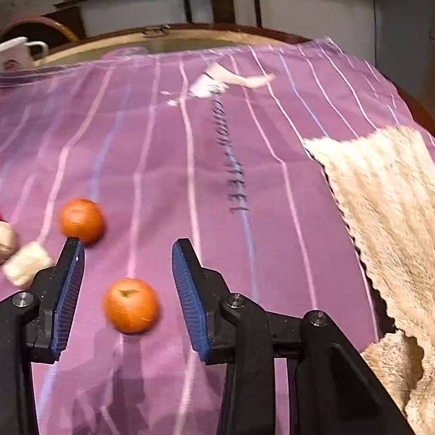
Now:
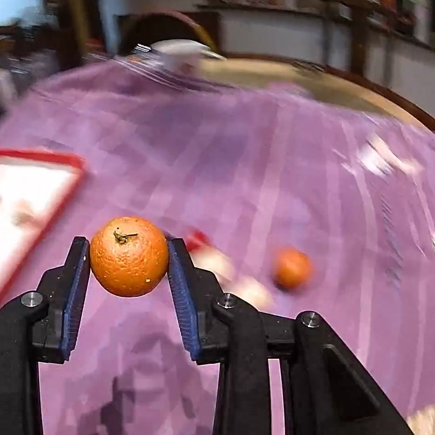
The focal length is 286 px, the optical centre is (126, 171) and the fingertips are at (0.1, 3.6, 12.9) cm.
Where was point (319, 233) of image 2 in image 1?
[124, 177]
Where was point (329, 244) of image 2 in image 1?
[133, 184]
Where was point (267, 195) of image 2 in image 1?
[64, 155]
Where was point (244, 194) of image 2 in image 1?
[39, 161]
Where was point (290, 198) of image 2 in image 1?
[93, 151]
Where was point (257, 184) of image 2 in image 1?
[57, 148]
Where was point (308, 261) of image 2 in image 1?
[105, 209]
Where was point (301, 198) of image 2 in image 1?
[107, 147]
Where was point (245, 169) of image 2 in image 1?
[47, 138]
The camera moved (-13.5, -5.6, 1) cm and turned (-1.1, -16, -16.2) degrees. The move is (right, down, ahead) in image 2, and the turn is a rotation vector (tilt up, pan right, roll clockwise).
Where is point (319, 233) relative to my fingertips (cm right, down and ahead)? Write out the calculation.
Match in image 1: (124, 177)
Lens distortion: too large to triangulate
Depth by eye ≈ 24.4 cm
Right of the camera ≈ 20.2 cm
Down from the camera ≈ 6.5 cm
Offset = (right, down, depth) - fingertips = (20.2, 6.5, 24.4) - (0.1, 3.6, 12.9) = (20.1, 2.9, 11.5) cm
Would closing now pinch that exact spot? no
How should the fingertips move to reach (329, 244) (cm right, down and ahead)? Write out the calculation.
Match in image 1: (133, 184)
Lens distortion: too large to triangulate
Depth by eye ≈ 23.1 cm
Right of the camera ≈ 20.8 cm
Down from the camera ≈ 7.4 cm
Offset = (right, down, depth) - fingertips = (20.8, 7.4, 23.1) - (0.1, 3.6, 12.9) = (20.7, 3.8, 10.2) cm
Would closing now pinch that exact spot? no
